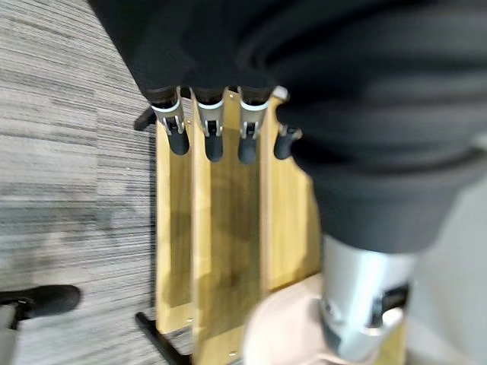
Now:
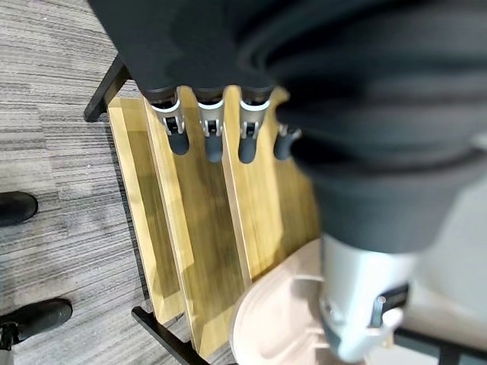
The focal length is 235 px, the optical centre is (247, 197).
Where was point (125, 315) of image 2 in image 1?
[129, 319]
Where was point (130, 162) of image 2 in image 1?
[166, 170]
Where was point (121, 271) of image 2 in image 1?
[134, 273]
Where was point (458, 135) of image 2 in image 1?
on the gripper
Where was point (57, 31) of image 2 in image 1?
hidden
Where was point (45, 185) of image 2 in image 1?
[87, 178]
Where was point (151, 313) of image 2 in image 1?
[154, 322]
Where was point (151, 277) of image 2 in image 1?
[162, 283]
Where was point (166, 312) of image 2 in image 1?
[169, 323]
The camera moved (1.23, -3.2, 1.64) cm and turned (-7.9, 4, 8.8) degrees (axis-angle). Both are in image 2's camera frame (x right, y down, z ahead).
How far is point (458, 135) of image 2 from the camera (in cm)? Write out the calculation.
In image 1: it moves with the camera, so can't triangulate
Estimated depth ≈ 4.4 cm
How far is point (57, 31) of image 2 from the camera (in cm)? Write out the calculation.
In image 1: hidden, so can't triangulate
Estimated depth ≈ 53.6 cm
